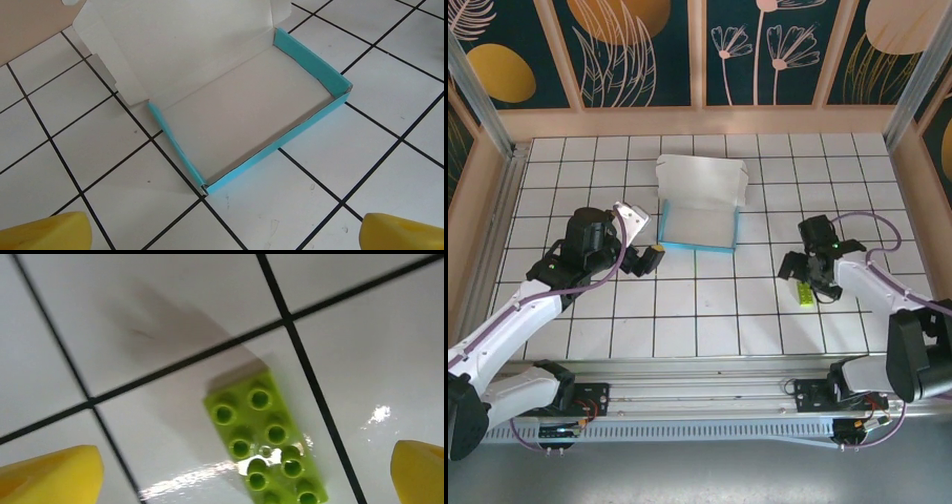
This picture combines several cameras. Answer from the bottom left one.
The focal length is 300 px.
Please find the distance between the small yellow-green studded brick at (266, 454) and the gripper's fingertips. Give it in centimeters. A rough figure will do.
4 cm
